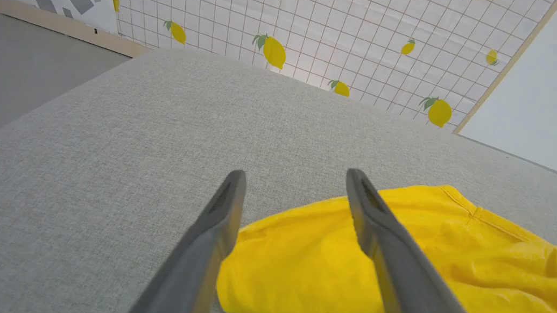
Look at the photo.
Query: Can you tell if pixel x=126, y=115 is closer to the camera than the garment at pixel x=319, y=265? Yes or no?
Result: No
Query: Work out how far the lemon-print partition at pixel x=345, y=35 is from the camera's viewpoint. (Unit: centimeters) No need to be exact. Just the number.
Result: 80
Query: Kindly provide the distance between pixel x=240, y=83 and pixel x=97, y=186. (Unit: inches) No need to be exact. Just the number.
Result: 8
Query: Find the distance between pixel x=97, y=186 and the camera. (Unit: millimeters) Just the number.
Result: 187
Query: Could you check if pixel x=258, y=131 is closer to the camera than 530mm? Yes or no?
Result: Yes
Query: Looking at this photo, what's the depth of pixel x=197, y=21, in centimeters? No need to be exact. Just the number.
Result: 87
